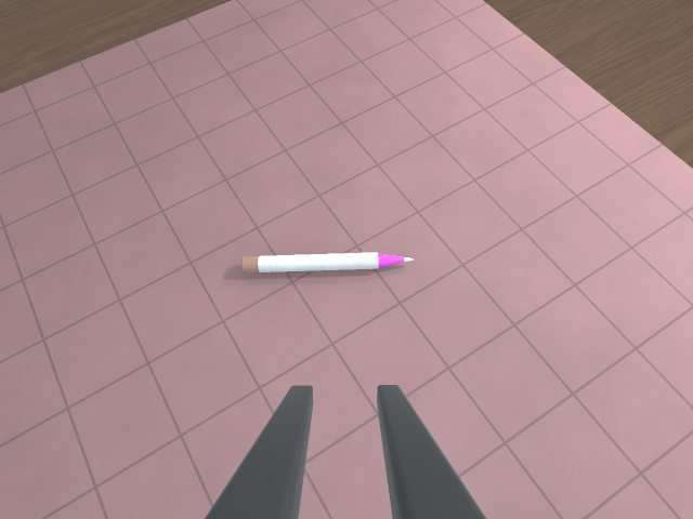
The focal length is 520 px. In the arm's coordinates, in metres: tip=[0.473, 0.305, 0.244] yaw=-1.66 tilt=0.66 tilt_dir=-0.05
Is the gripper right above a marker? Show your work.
Marker: pixel (318, 262)
Where the gripper would land, going straight down: (357, 480)
Gap right in the image ≈ -0.023 m
Gap up in the image ≈ 0.137 m
Image right, in the arm's axes = (cos(yaw), sin(yaw)) = (cos(-1.66), sin(-1.66)) = (-0.089, -0.996)
Image up, in the arm's axes = (-sin(yaw), cos(yaw)) = (0.996, -0.089)
Move = gap right × image right + gap up × image up = -0.023 × (-0.089, -0.996) + 0.137 × (0.996, -0.089) = (0.138, 0.011) m
Target = tip + move = (0.473, 0.305) + (0.138, 0.011) = (0.611, 0.316) m
Distance to move = √(0.138² + 0.011²) = 0.138 m
Lined up (within 0.02 m)? 0.138 ≥ 0.02, so no
